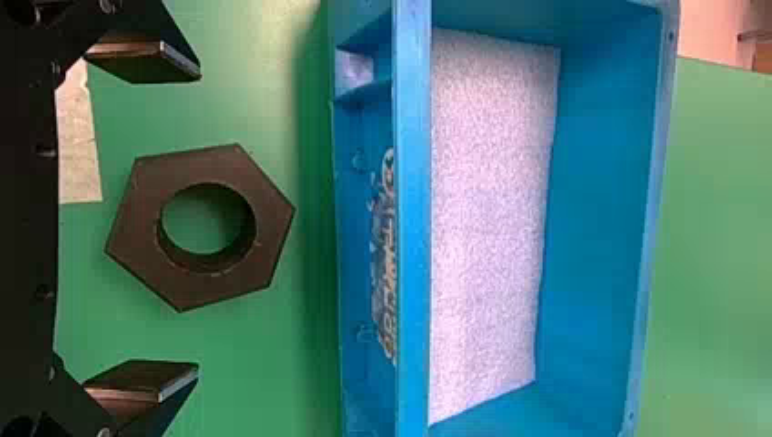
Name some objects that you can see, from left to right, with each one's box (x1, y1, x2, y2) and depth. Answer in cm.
1. brown hexagonal nut: [106, 144, 295, 311], 20.0 cm
2. blue plastic bin: [330, 0, 679, 437], 31.3 cm
3. white foam sheet: [430, 29, 559, 424], 32.7 cm

